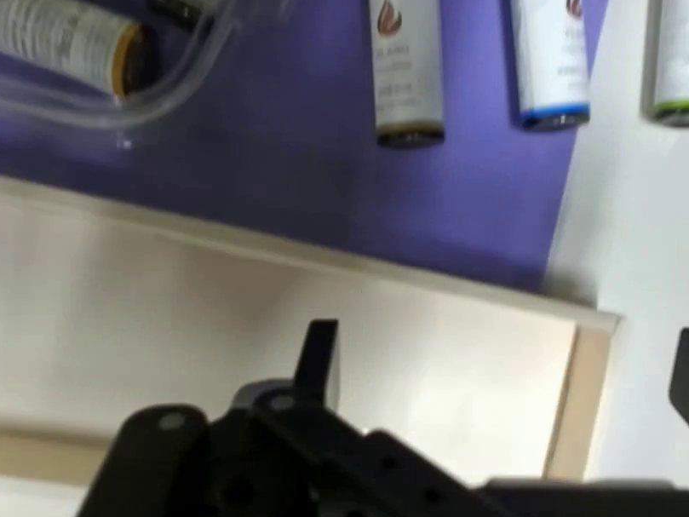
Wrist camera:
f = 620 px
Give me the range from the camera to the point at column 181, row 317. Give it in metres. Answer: about 0.223 metres
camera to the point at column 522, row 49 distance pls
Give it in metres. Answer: about 0.223 metres
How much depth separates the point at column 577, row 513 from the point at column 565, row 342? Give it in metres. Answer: about 0.144 metres
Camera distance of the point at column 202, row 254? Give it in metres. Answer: about 0.223 metres
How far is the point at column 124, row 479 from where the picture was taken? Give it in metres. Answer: about 0.095 metres
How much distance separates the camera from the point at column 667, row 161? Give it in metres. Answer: about 0.235 metres
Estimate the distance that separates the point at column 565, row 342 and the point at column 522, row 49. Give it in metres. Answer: about 0.109 metres
